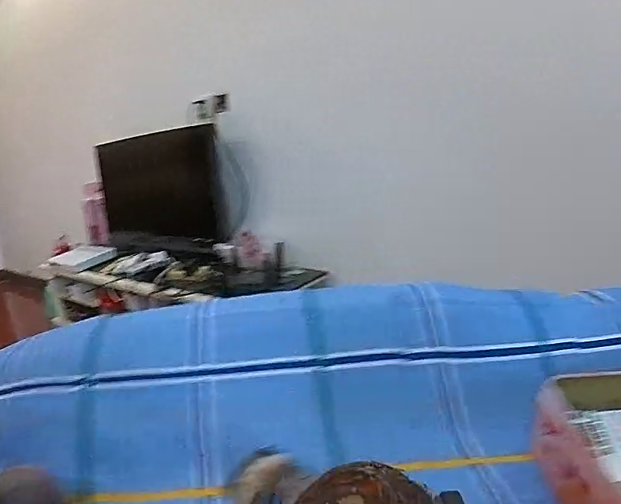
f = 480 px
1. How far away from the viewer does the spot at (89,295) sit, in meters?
2.030m.
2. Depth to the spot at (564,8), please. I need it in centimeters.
102.5cm.
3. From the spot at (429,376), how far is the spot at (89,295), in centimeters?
205.3cm.
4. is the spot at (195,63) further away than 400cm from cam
No.
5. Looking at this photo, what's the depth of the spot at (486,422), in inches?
10.6in.
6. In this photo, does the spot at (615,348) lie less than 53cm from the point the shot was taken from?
Yes.
